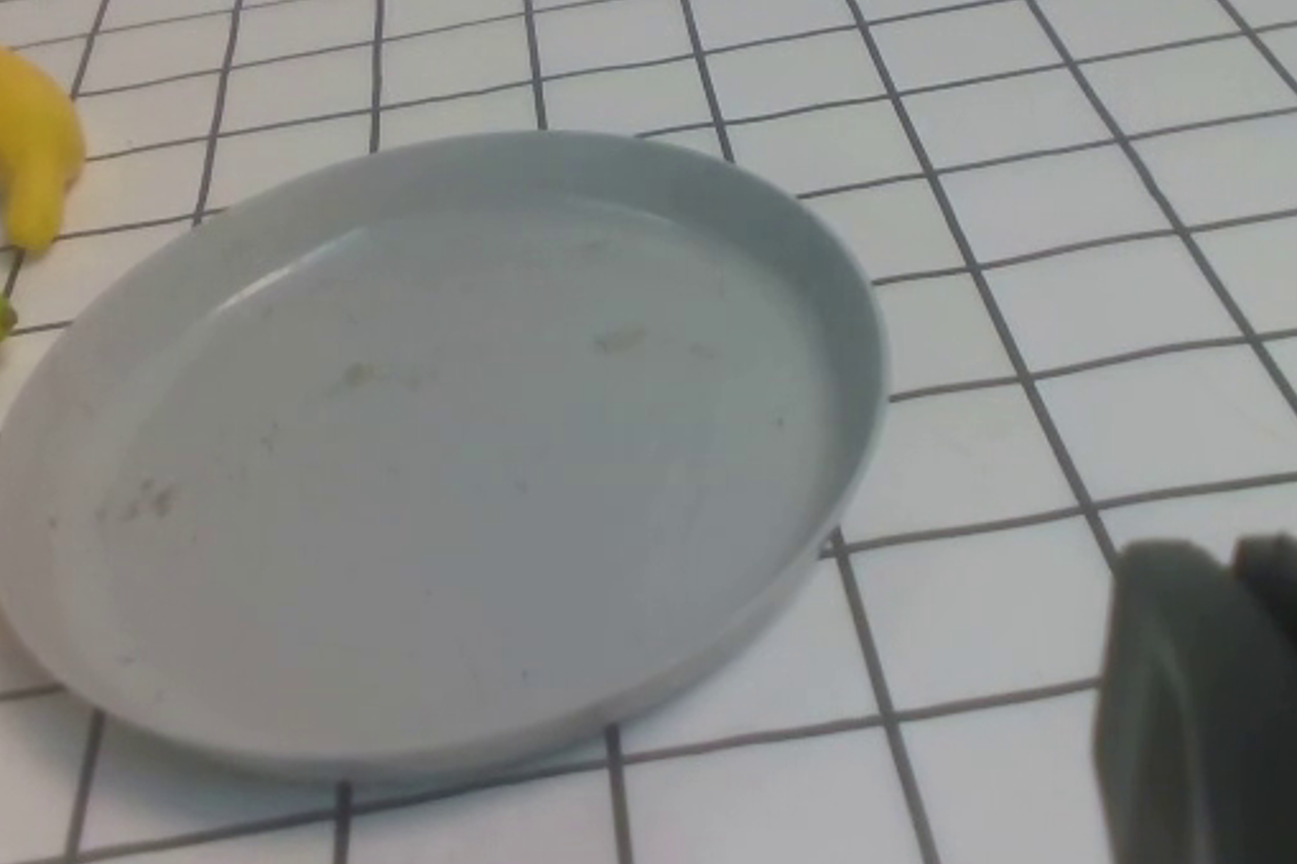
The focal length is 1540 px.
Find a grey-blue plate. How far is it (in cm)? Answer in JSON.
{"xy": [444, 447], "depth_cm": 33.9}
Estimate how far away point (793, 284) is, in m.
0.357
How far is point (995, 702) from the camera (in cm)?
27.2
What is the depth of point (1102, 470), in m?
0.309
